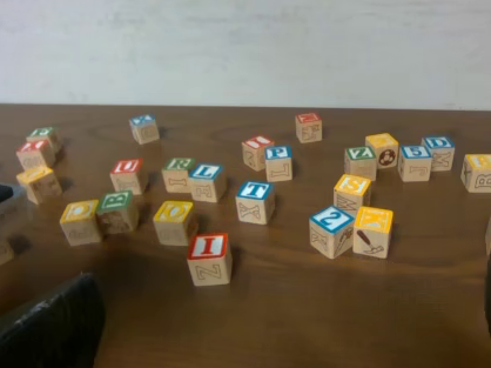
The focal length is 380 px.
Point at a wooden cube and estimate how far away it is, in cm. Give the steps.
Pixel: (210, 259)
Edge pixels: (210, 234), (210, 285)
Apparent span = 285 - 234 = 51 px
Actual span ≈ 4.1 cm
Distance from the camera = focal length · actual span / apparent span = 380 · 4.1 / 51 = 30.5 cm
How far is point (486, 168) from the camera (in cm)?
39.9
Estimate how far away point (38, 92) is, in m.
0.696
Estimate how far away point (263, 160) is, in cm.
45.7
